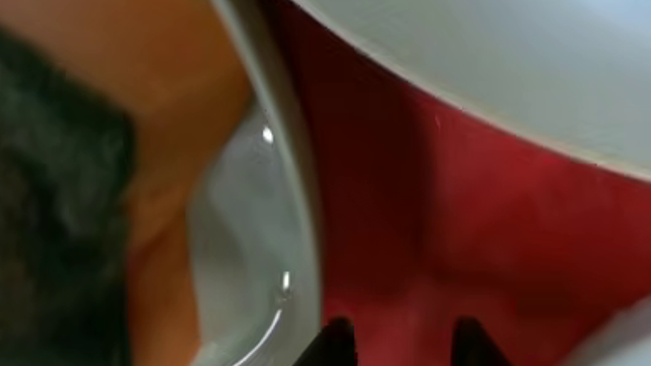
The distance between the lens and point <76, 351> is 10.6cm.
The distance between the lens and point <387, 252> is 10.5cm.
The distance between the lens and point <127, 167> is 7.6cm.
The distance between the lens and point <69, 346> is 10.5cm.
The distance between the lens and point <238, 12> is 8.2cm.
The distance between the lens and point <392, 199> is 9.8cm.
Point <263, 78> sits 8.3cm from the camera.
